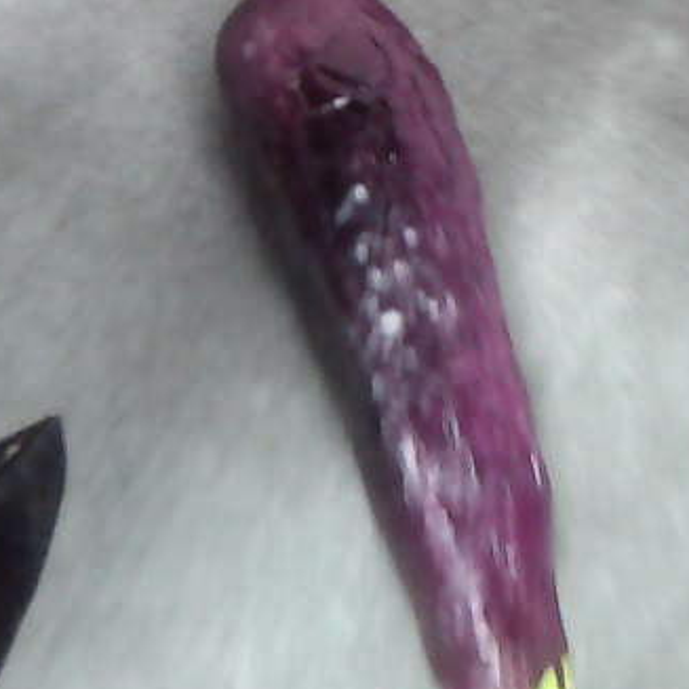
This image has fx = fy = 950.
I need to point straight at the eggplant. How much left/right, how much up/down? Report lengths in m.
0.009 m to the left and 0.039 m up in the tool frame.
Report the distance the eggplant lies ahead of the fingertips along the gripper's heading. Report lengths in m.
That'd be 0.050 m.
